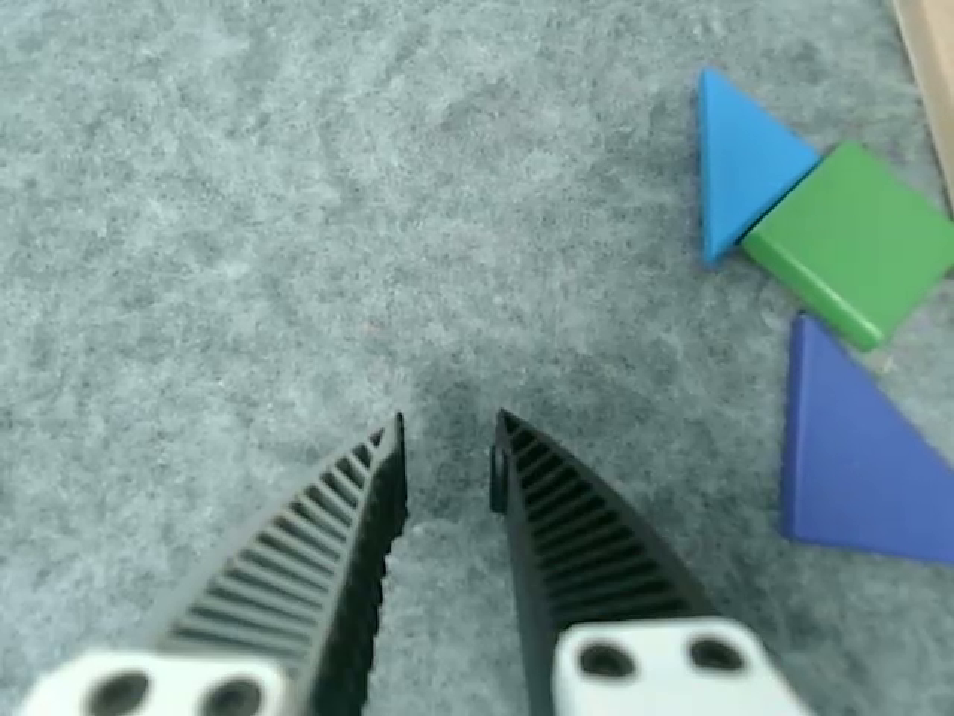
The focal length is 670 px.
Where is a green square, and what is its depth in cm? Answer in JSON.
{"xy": [856, 242], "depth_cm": 14.4}
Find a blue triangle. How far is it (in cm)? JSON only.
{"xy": [866, 485], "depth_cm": 13.6}
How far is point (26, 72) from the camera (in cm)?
18.0
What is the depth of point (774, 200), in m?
0.150
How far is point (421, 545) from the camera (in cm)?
14.8
